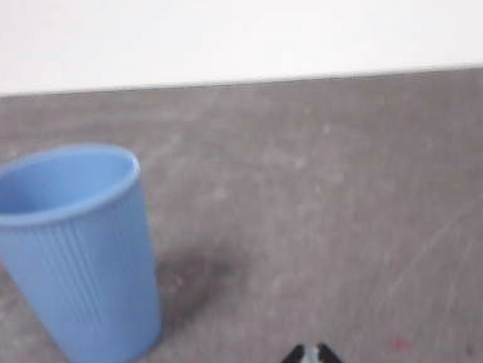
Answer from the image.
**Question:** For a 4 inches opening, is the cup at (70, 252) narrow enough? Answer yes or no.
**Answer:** Yes.

